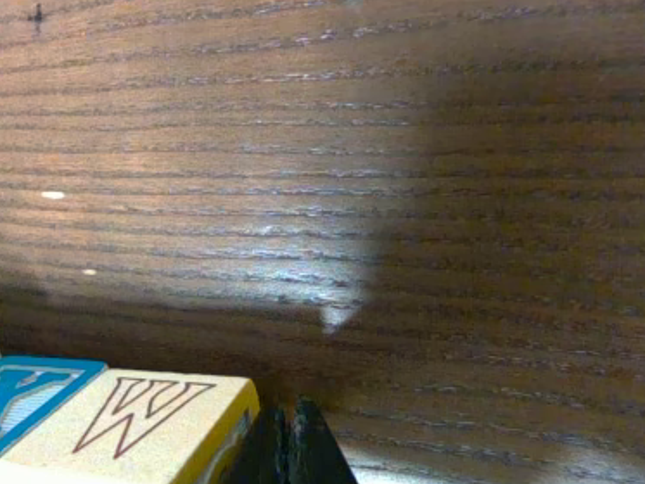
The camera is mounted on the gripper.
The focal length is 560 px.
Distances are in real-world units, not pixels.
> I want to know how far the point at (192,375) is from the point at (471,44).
~7.2 cm
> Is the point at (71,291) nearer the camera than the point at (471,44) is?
no
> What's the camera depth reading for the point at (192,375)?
~10.1 cm
